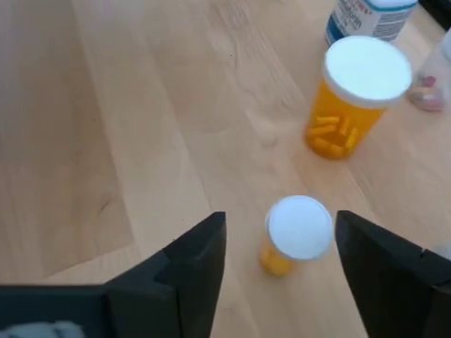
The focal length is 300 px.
Taking the top-left corner as the origin, which would have the minimum y pixel coordinate, the small upright orange bottle at (296, 233) or the bigger orange bottle at (354, 94)? Answer in JSON.
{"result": "the bigger orange bottle"}

Would the test x < width / 2 evaluate to true for the bigger orange bottle at (354, 94)? Answer in JSON.
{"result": "no"}

